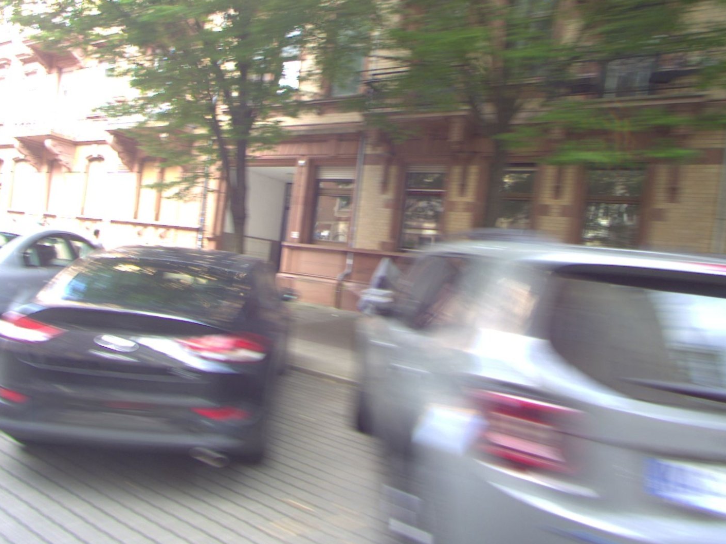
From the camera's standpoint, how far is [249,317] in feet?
10.6

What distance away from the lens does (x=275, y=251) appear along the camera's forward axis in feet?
59.1

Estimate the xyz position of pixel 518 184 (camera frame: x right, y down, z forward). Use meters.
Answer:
(4.00, -2.19, 13.43)

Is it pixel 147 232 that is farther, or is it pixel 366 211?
pixel 147 232

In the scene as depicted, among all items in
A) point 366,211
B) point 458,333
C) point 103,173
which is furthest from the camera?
point 103,173

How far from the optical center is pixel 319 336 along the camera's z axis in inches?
351

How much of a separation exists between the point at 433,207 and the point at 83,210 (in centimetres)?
1326

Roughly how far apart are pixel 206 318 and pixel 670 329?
2.27 m

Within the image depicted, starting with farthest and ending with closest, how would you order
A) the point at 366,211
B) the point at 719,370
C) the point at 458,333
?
the point at 366,211 → the point at 458,333 → the point at 719,370

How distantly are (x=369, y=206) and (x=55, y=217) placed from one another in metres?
14.5

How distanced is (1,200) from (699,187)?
1005 inches

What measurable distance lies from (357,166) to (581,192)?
217 inches

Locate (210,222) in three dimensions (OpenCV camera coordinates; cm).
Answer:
(-476, -148, 1555)

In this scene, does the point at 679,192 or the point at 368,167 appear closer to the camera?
the point at 679,192

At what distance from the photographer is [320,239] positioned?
1492cm

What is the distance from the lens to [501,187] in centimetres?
772

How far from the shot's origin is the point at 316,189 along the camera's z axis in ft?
45.8

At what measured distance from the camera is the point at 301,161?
548 inches

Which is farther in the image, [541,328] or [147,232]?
[147,232]

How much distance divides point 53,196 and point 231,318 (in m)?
21.3

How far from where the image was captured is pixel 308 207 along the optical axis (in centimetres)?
1388

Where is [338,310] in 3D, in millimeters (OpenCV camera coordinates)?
(-612, 914, 12473)

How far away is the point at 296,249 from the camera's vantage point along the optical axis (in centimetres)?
1385
